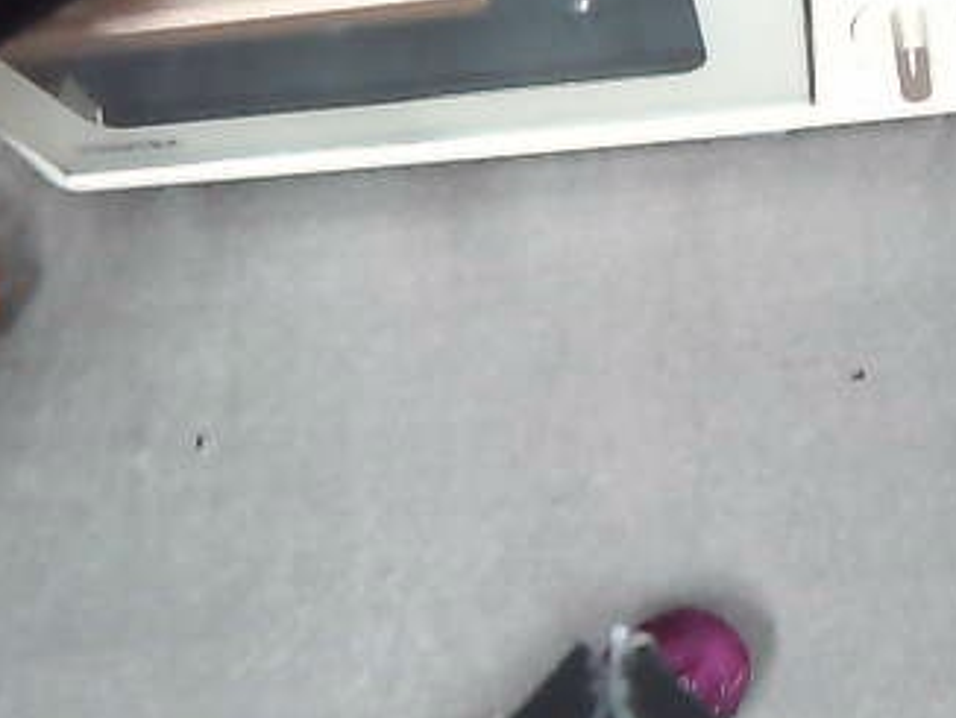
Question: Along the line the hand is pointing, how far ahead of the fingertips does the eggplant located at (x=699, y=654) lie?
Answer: It's 23.1 centimeters.

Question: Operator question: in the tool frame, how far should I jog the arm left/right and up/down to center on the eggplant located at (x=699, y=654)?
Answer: The gripper should go 2.4 centimeters to the right and 13.9 centimeters down.

